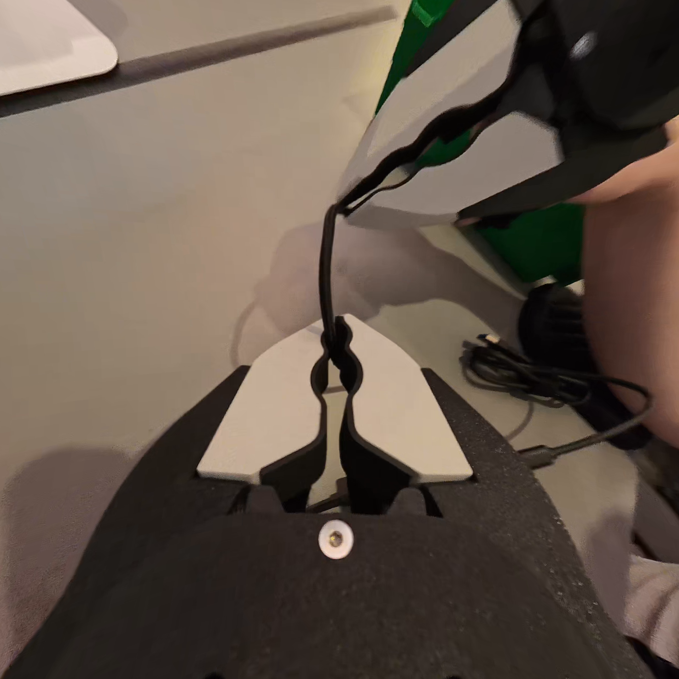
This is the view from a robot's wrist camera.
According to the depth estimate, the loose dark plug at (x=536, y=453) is 17.6 centimeters from the camera.
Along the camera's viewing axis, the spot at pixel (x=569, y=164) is 11.4 centimeters out.
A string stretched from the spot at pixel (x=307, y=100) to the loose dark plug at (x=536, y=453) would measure 37.7 centimeters.
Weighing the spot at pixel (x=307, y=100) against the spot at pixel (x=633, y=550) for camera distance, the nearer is the spot at pixel (x=307, y=100).
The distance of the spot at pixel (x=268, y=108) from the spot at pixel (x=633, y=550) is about 84.7 centimeters.
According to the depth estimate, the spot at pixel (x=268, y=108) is 27.4 centimeters from the camera.
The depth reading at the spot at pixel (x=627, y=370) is 25.4 centimeters.
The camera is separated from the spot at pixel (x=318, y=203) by 25.7 centimeters.
